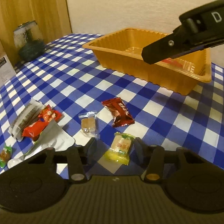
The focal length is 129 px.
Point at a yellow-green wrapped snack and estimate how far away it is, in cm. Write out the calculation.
Position in the image: (120, 148)
Edge pixels: (115, 161), (126, 133)
Size in the image = √((126 - 115)² + (161 - 133)²) = 30 px
True size ≈ 3.7 cm
Distance = focal length × true size / size in the image = 129 × 3.7 / 30 = 15.9 cm
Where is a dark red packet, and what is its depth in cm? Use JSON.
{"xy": [119, 114], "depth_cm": 18.7}
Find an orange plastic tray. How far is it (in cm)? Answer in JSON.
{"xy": [114, 57], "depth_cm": 24.7}
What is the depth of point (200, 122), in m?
0.177
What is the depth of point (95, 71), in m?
0.301
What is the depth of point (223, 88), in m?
0.229
